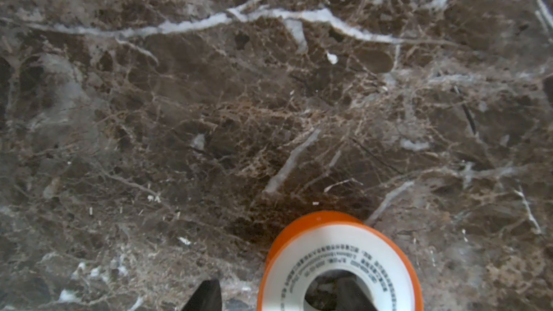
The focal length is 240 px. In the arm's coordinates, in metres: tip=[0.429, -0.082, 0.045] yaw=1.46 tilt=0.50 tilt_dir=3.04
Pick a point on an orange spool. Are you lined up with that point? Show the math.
Orange spool: at (339, 260)
Where the gripper would land: (277, 277)
Error right in the image ≈ 0.027 m
Error up in the image ≈ 0.007 m
Image right, in the arm's axes = (cos(yaw), sin(yaw)) = (cos(1.46), sin(1.46)) = (0.111, 0.994)
Image up, in the arm's axes = (-sin(yaw), cos(yaw)) = (-0.994, 0.111)
Move = error right × image right + error up × image up = 0.027 × (0.111, 0.994) + 0.007 × (-0.994, 0.111) = (-0.004, 0.028) m
New position = tip + move = (0.429, -0.082) + (-0.004, 0.028) = (0.425, -0.054) m
Distance to move = √((-0.004)² + 0.028²) = 0.028 m
Lined up (within 0.02 m)? 0.028 ≥ 0.02, so no
